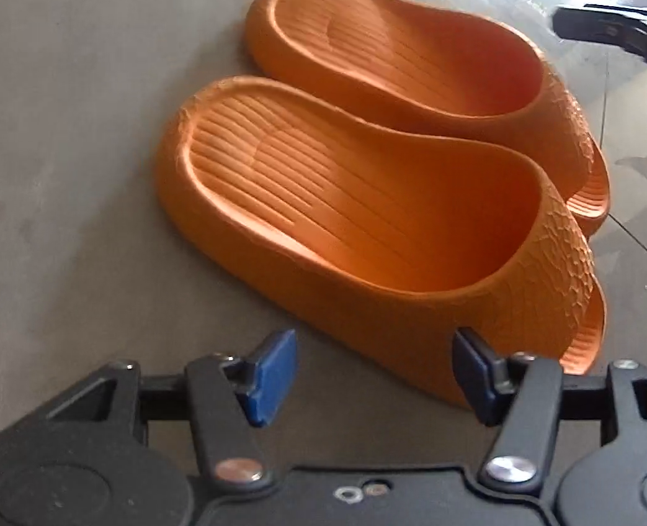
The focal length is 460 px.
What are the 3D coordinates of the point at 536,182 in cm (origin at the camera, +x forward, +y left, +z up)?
(15.3, -7.7, 2.9)

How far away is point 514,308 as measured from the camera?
140 millimetres

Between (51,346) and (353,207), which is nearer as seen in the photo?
(51,346)

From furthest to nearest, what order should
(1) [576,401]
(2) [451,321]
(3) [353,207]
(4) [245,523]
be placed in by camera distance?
(3) [353,207] > (2) [451,321] > (1) [576,401] > (4) [245,523]

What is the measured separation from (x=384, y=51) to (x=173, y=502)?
0.206 meters

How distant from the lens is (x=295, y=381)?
0.171m

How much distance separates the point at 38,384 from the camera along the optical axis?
0.457 feet

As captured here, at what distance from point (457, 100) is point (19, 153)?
0.665 ft

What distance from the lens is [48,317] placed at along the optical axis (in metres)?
0.147

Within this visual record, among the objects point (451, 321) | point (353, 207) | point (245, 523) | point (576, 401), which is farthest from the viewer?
point (353, 207)

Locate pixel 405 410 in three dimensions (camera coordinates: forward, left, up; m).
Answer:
(0.181, -0.032, -0.061)

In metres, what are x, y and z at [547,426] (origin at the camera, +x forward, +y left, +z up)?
(0.071, -0.039, -0.030)

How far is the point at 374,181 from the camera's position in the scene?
181 millimetres

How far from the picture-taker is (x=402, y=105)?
18.8cm

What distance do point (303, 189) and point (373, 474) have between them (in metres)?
0.123

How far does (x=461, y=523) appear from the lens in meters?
0.053

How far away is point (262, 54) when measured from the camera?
7.42 inches

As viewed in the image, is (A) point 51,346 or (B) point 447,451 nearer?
(A) point 51,346

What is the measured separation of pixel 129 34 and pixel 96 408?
0.555 ft

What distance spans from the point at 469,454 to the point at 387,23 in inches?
8.26

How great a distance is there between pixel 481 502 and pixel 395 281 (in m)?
0.123

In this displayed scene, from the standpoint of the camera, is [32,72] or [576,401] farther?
[32,72]

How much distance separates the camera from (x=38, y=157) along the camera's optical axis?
6.19 inches
